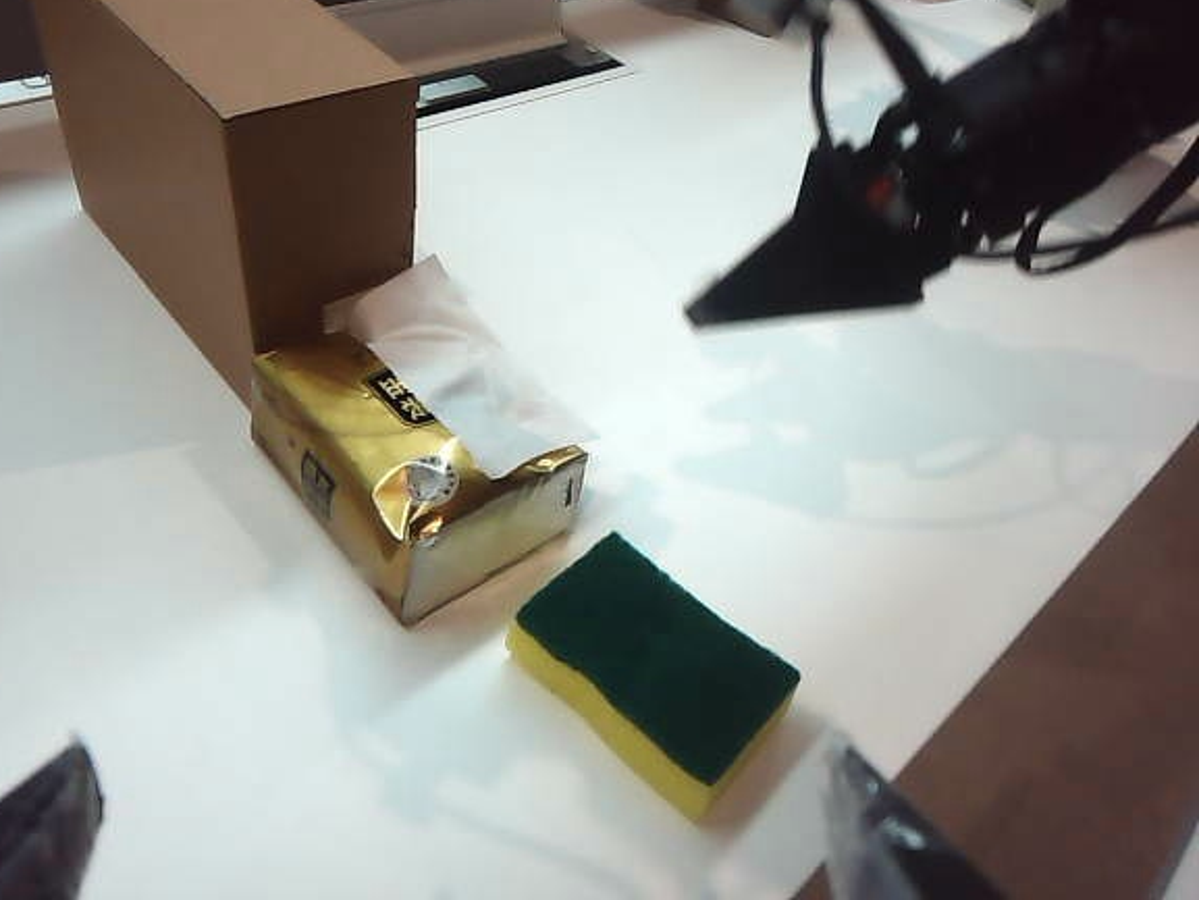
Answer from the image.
Query: Moving the sponge toward the tissue box seen at (393, 485): is that a move to the left or to the right in this view?
Result: Left
Query: Would you say the sponge is wider than 10 cm?
Result: No
Query: With the sponge as the fixed target, is the tissue box seen at (393, 485) moved down or up in the image?
Result: Down
